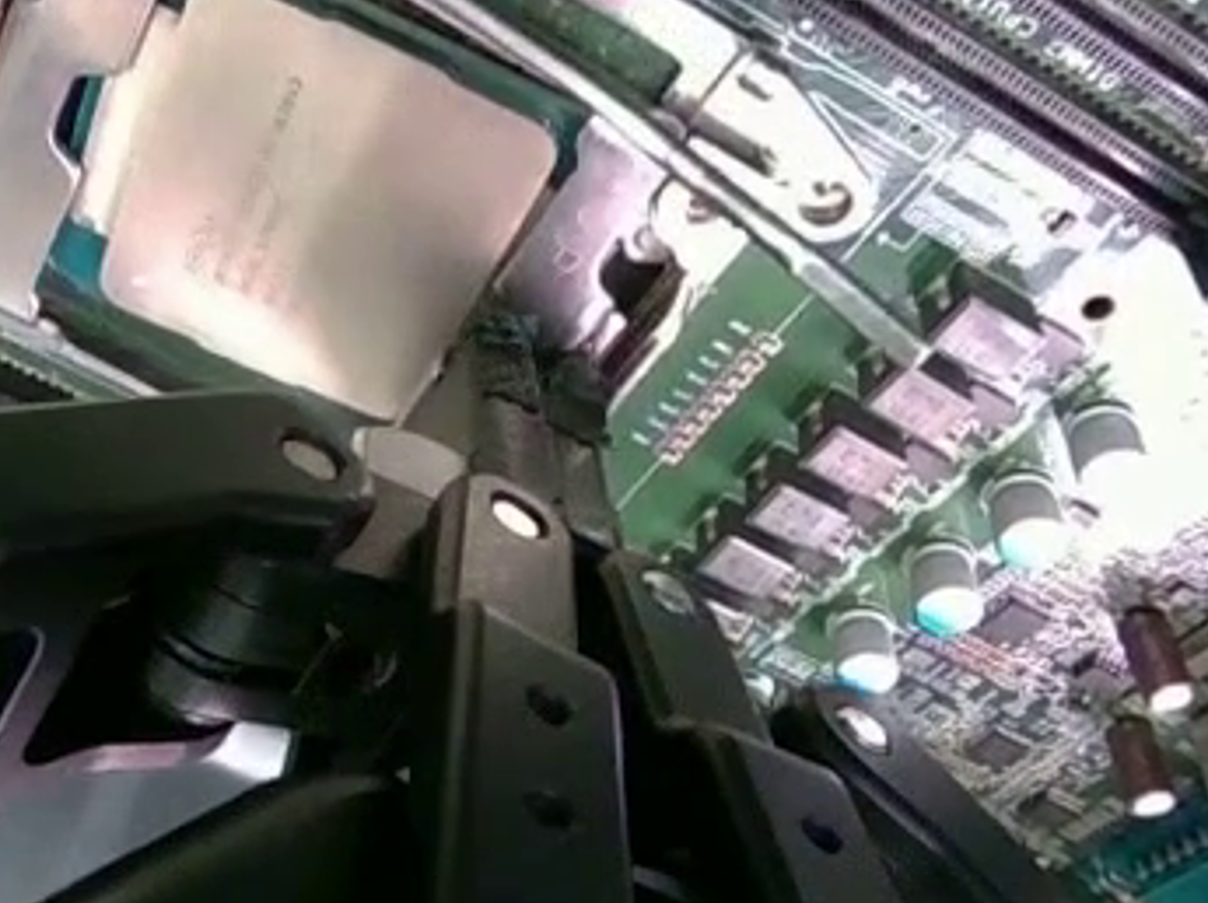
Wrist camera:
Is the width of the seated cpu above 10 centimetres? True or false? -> false
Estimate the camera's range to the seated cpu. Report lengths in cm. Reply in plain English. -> In camera coordinates, the seated cpu has a depth of 14.2 centimetres.
